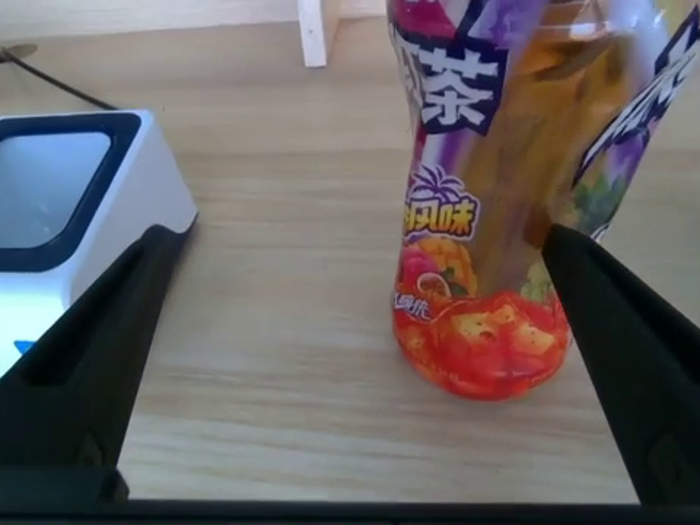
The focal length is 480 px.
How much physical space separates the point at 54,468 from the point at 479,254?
4.32 inches

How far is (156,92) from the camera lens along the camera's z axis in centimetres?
33.9

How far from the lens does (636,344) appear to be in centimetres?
8.8

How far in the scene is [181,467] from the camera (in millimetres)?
160

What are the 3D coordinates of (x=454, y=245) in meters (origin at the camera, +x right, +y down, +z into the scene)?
(0.029, -0.005, 0.135)

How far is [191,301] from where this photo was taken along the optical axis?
0.209m

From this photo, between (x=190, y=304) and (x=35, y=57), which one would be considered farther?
(x=35, y=57)

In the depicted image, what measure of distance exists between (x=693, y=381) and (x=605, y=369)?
0.66 inches

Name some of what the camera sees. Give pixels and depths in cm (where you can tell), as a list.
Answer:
- white scanner [15,239]
- drink bottle [502,190]: 11.8 cm

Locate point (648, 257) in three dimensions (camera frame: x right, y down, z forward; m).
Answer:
(0.128, -0.002, 0.210)

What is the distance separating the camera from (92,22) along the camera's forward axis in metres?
0.437

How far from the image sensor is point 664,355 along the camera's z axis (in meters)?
0.084

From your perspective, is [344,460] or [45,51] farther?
[45,51]

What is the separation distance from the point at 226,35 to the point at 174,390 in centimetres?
32.4

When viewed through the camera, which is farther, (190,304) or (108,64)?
(108,64)

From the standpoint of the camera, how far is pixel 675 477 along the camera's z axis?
0.253ft

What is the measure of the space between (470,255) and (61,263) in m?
0.139

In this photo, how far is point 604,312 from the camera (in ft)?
0.320
